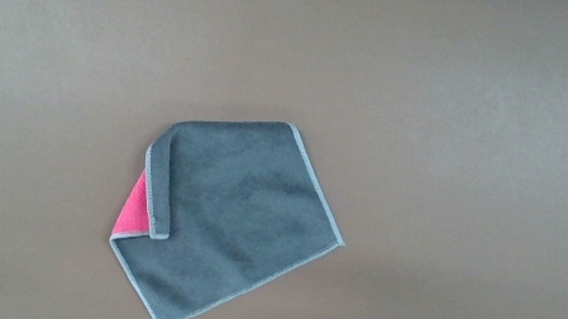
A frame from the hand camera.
What does the grey cloth measure across? No need to be exact. Write numbers in words. nine inches
What's the camera's distance to the grey cloth? No need to be exact. Write numbers in words. twenty-two inches
